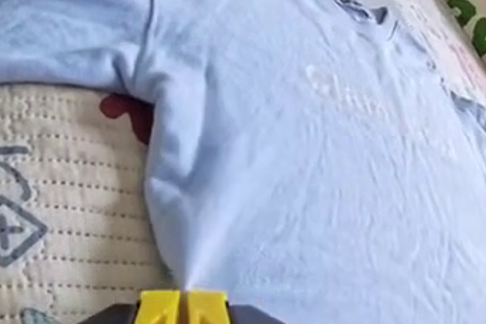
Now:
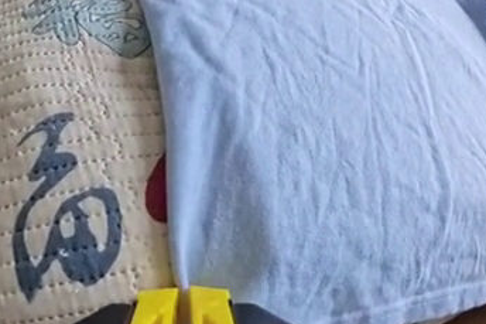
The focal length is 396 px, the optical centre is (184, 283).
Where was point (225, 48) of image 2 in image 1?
out of view
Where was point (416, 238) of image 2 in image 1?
out of view
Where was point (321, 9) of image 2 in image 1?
[382, 320]
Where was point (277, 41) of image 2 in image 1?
out of view
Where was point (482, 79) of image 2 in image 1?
out of view
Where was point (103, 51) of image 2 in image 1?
out of view
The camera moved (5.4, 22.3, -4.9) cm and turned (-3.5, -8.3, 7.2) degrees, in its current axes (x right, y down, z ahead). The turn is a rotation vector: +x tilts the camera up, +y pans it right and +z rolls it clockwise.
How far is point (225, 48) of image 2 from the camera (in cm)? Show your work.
Match in image 1: out of view, so can't triangulate
Depth ≈ 21.7 cm
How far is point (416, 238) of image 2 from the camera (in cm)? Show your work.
Match in image 1: out of view, so can't triangulate
Depth ≈ 23.1 cm
